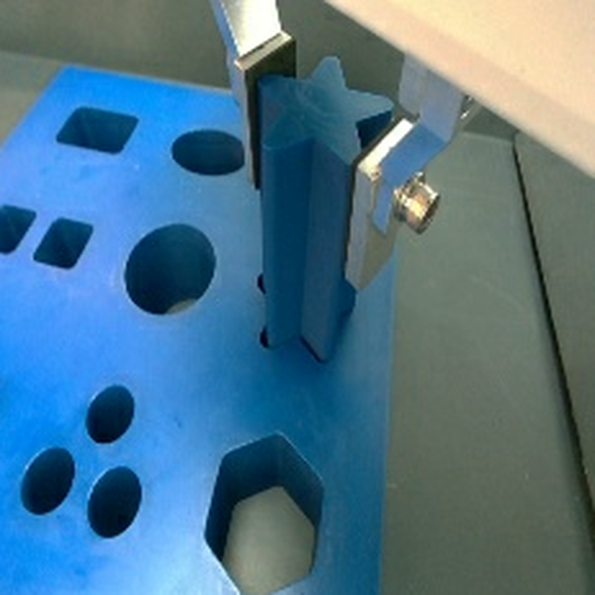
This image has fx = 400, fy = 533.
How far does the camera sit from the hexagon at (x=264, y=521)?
0.191 m, roughly.
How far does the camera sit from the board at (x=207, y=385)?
0.167 m, roughly.
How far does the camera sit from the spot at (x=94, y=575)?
0.134 m, roughly.
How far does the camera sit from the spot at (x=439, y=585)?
0.183 m, roughly.
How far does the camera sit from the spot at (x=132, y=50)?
0.341 m, roughly.
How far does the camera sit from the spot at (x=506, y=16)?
0.062 m, roughly.
